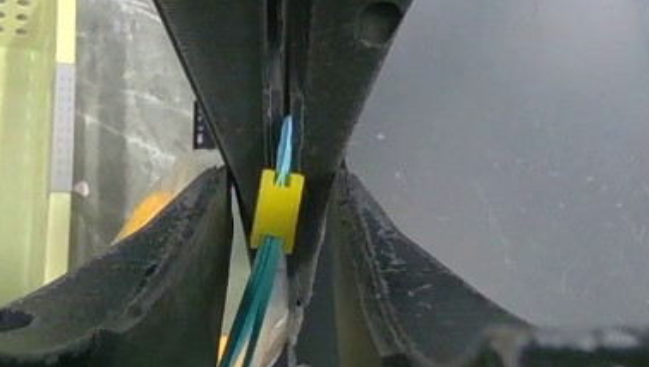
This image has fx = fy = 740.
Quick one: depth of the spot at pixel (60, 314) in mm? A rough figure will do. -> 80
Find which of the yellow slider at (277, 210) and the spot at pixel (627, 74) lies farther from the camera. -> spot at pixel (627, 74)
Work out how far the spot at pixel (95, 182) is from the camera's viewpoint. [mm] A rough figure will do. -> 486
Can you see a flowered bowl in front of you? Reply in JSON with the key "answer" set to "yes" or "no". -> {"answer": "no"}
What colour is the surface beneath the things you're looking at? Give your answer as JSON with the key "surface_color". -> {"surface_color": "grey"}
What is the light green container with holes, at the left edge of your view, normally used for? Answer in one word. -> Storage
